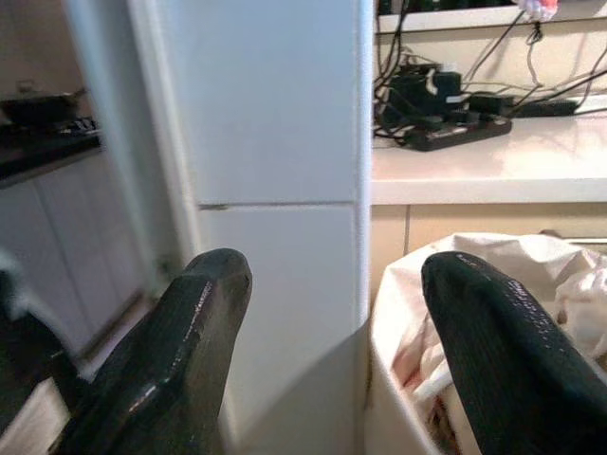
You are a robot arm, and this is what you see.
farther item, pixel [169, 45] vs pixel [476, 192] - Pixel [476, 192]
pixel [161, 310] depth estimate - 2.7 inches
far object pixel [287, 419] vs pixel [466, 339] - Pixel [287, 419]
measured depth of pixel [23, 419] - 9.0 inches
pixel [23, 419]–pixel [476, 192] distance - 20.3 inches
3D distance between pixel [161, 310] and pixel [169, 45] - 9.2 inches
